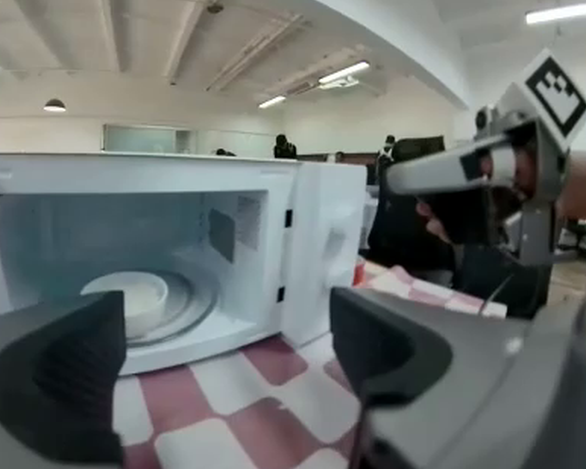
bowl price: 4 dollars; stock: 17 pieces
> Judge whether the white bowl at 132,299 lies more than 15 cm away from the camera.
yes
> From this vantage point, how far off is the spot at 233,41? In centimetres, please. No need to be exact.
315
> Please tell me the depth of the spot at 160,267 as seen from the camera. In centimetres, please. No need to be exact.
40
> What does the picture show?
A gripper's two dark fingers are in front of an open white appliance with a bowl inside, on a checked surface in a large room.
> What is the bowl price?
The bowl price is 4 dollars.
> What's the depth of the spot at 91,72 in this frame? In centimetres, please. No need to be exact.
290
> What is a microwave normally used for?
Heating food
